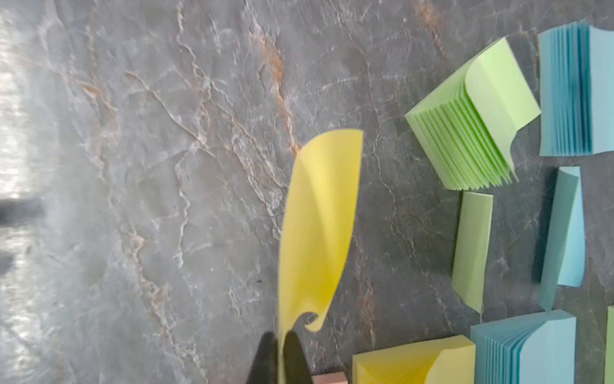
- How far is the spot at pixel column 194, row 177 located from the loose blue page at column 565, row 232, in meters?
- 0.248 metres.
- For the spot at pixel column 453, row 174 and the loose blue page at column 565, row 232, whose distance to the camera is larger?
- The loose blue page at column 565, row 232.
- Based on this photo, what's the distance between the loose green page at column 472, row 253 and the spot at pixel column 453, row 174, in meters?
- 0.052 metres.
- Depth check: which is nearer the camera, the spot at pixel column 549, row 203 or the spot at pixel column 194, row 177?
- The spot at pixel column 194, row 177.
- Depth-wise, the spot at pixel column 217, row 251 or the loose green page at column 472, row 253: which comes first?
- The spot at pixel column 217, row 251.
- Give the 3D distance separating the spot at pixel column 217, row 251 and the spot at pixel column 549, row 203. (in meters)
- 0.228 metres.
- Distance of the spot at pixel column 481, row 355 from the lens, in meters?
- 0.225 metres.
